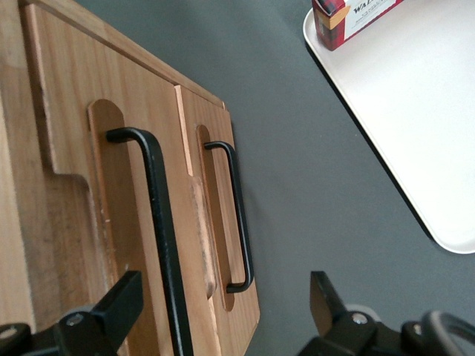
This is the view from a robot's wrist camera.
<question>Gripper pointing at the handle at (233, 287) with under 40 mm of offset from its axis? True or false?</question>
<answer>False.</answer>
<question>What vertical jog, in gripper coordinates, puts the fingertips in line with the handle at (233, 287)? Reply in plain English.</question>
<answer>Move the gripper 87 mm down.</answer>
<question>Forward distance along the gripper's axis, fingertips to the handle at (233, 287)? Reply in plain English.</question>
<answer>Approximately 149 mm.</answer>
